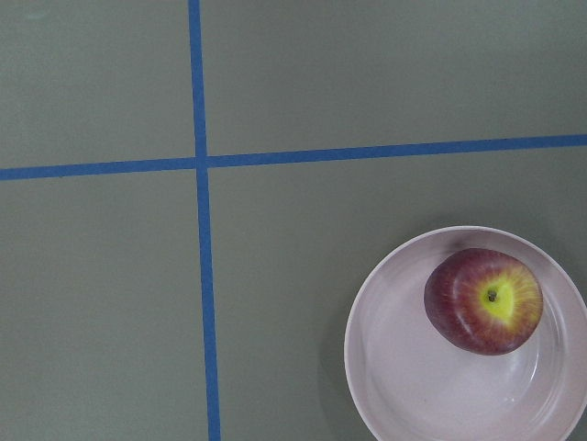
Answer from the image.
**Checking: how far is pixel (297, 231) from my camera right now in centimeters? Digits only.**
37.2

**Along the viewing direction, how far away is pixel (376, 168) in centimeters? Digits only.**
37.5

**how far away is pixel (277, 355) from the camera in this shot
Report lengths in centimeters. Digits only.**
36.6

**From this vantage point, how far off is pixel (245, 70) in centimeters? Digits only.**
38.2

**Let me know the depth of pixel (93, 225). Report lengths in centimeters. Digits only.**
37.5

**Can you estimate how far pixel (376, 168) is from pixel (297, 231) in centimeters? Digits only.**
8.9

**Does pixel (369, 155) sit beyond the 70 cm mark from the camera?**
No

